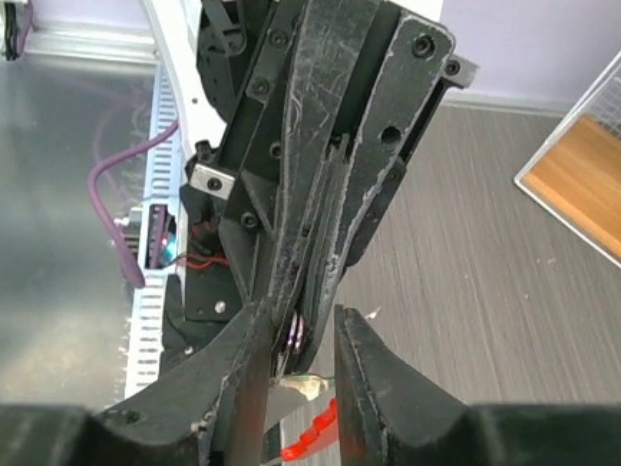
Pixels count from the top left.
Q: Between the spot at pixel (604,126) and the spot at pixel (449,195), which is nearer the lens?
A: spot at pixel (449,195)
Q: What's the as-the-crow-flies distance from the spot at pixel (604,126) to the spot at pixel (449,195) (millimeters)? Just the number.
A: 291
Q: Find the distance between the spot at pixel (169,277) and the camera. In millimeters, please. Just the number.
A: 557
